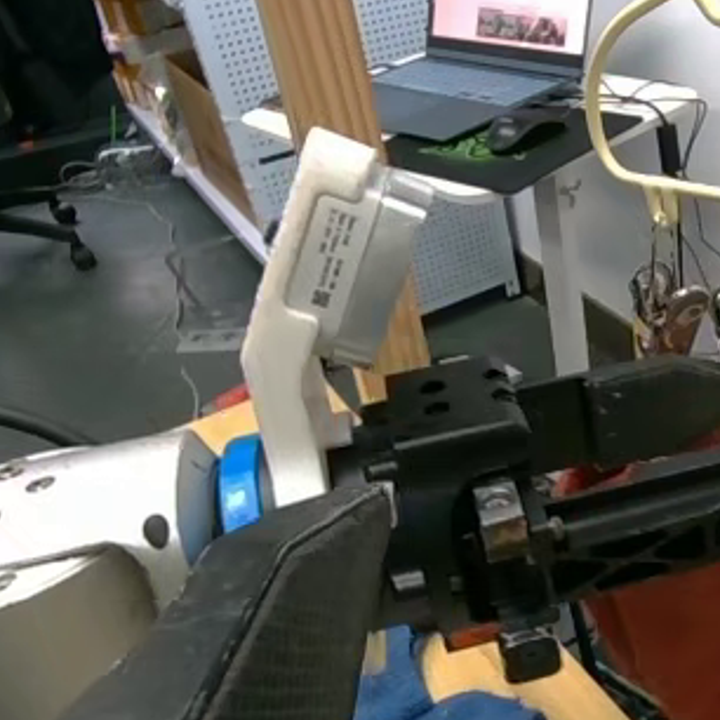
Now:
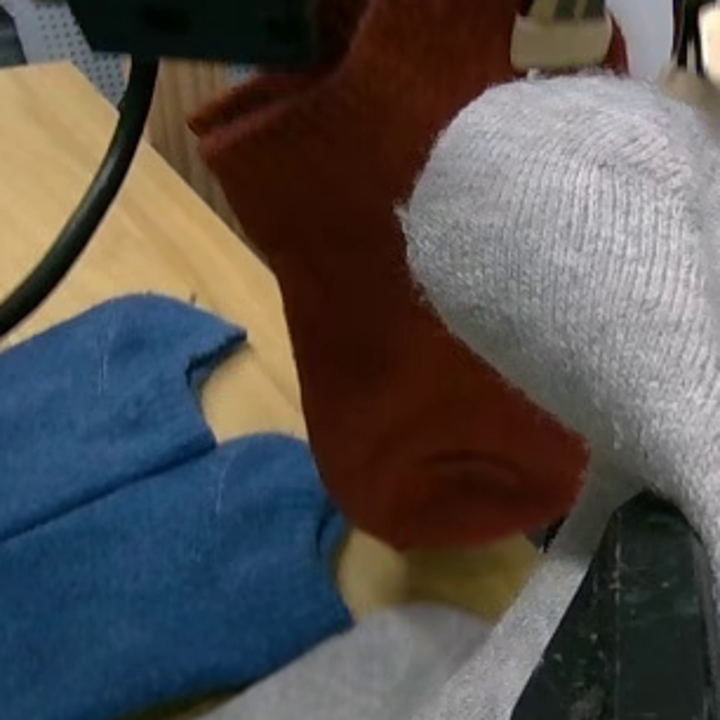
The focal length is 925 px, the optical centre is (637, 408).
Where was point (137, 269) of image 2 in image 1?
hidden
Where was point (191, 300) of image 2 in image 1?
hidden
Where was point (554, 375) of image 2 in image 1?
moved
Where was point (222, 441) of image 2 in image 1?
[438, 701]
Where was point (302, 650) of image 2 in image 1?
out of view
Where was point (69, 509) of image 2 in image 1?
out of view
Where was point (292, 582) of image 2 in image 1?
out of view
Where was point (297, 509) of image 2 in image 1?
out of view
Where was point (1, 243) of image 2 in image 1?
hidden
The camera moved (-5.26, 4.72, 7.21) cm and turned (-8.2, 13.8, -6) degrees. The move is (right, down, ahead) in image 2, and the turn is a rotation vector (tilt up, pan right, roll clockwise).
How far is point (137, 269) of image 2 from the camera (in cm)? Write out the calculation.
Same point in image 1: hidden, so can't triangulate
Depth by eye ~ 37.9 cm
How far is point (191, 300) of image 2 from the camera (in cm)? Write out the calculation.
Same point in image 1: hidden, so can't triangulate
Depth by eye ~ 37.1 cm
